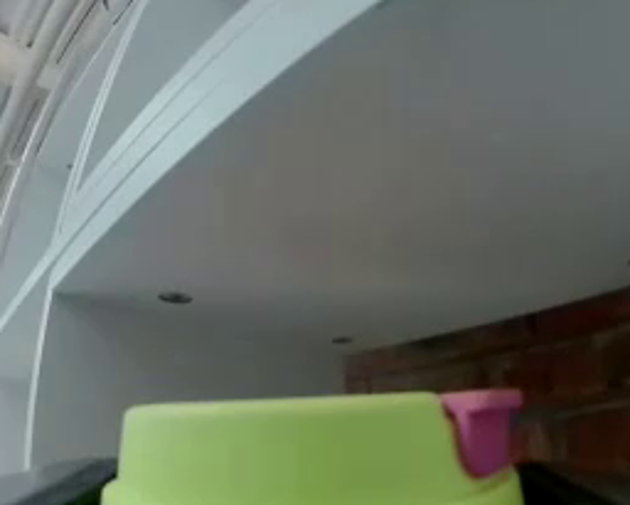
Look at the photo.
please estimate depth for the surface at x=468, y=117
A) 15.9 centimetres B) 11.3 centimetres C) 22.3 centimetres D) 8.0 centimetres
D
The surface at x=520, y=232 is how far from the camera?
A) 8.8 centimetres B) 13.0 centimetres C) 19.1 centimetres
B
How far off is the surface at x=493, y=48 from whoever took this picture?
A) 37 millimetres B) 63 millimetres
B
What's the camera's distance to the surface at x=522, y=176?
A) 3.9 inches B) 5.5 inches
A
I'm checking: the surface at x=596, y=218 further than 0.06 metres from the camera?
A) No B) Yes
B
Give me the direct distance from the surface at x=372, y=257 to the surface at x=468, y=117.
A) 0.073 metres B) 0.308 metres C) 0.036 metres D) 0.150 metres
A
